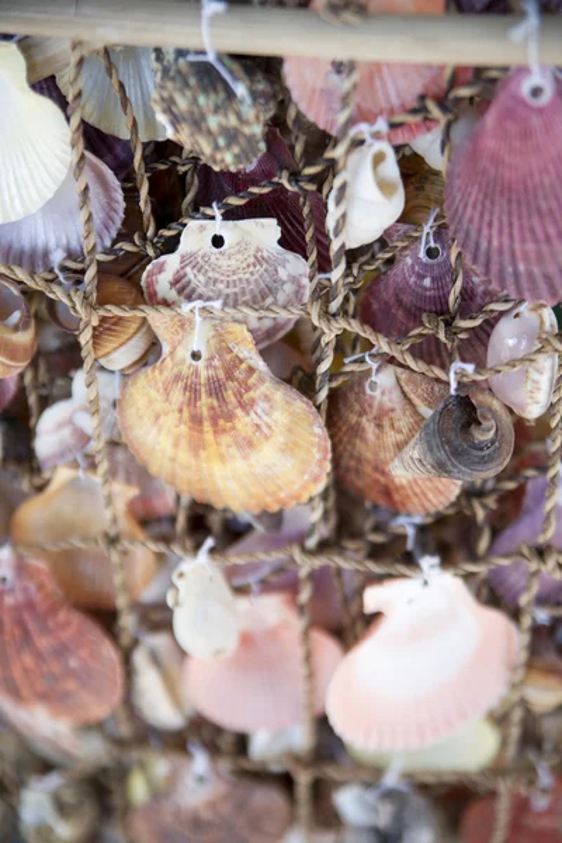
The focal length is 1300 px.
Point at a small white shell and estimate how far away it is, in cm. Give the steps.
Position in the image: (513, 347)
Endpoints: (524, 304), (524, 417)
Apparent size = 417 - 304 = 113 px
Real size ≈ 2.4 cm
Depth = focal length · real size / apparent size = 1300 · 2.4 / 113 = 27.6 cm
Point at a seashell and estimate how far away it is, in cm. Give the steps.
Position in the image: (222, 420)
Endpoints: (149, 319), (312, 493)
Apparent size = √((312 - 149)² + (493 - 319)²) = 238 px
Real size ≈ 5.4 cm
Depth = focal length · real size / apparent size = 1300 · 5.4 / 238 = 29.5 cm
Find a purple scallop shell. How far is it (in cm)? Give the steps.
Position in the image: (269, 201)
Endpoints: (201, 165), (329, 249)
Apparent size = √((329 - 201)² + (249 - 165)²) = 153 px
Real size ≈ 3.5 cm
Depth = focal length · real size / apparent size = 1300 · 3.5 / 153 = 29.7 cm
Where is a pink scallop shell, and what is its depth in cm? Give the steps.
Position in the image: (420, 666)
Endpoints: (337, 734), (492, 609)
Apparent size = √((492 - 337)² + (734 - 609)²) = 199 px
Real size ≈ 5.0 cm
Depth = focal length · real size / apparent size = 1300 · 5.0 / 199 = 32.7 cm
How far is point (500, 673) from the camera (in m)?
0.329
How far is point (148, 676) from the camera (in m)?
0.350
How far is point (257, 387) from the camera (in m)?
0.289
